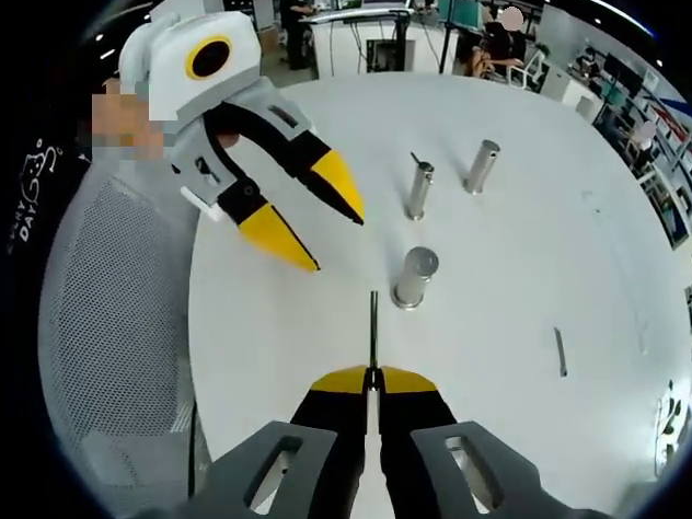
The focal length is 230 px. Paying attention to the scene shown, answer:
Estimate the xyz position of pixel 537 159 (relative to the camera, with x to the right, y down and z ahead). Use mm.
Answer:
(304, -166, 254)

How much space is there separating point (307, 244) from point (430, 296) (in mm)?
118

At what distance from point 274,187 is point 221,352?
0.18m

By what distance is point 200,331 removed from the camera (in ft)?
0.60

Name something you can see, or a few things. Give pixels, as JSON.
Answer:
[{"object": "cotter pin", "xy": [372, 325]}]

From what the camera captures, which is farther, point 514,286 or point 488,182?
point 488,182

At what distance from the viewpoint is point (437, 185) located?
0.23 meters

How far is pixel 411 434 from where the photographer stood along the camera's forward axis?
0.166 ft

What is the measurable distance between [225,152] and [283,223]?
0.195 ft

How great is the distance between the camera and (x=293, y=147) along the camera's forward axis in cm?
12.6

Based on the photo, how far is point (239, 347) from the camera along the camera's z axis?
0.17 metres

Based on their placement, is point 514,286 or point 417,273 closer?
point 417,273

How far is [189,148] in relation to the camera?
0.10 m

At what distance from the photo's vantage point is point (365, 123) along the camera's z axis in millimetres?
299

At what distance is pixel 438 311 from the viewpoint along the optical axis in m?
0.17

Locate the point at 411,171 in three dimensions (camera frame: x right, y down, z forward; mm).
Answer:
(73, -101, 246)

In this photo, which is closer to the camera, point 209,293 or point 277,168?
point 209,293

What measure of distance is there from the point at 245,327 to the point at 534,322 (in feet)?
0.86
